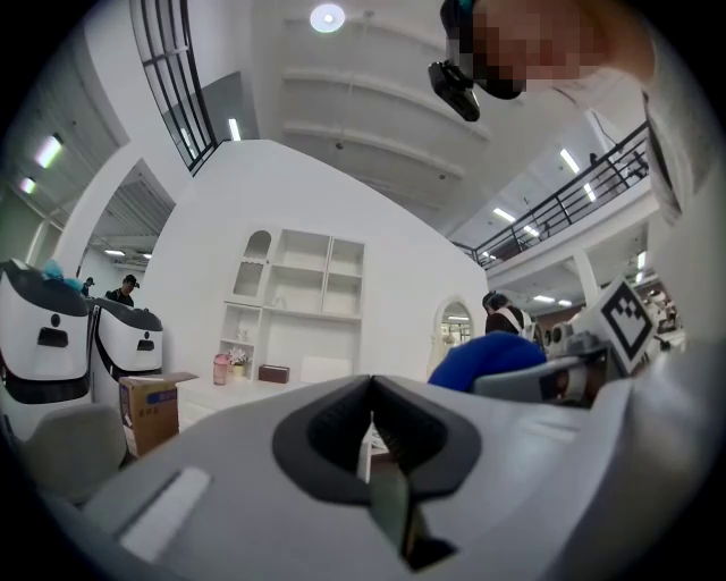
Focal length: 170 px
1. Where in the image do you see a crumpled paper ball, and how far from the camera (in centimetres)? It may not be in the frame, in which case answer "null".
null
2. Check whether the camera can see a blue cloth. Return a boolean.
true
